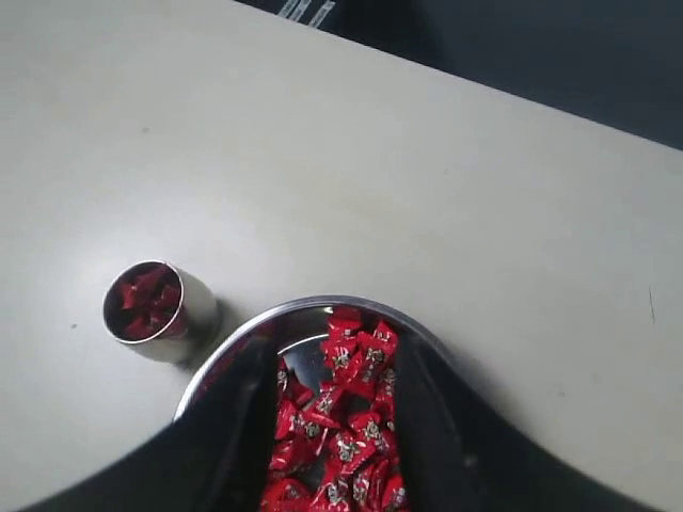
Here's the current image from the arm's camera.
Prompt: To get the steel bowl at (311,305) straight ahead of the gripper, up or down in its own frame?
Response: down

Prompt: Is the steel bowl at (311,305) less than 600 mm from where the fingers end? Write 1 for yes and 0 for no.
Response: 1

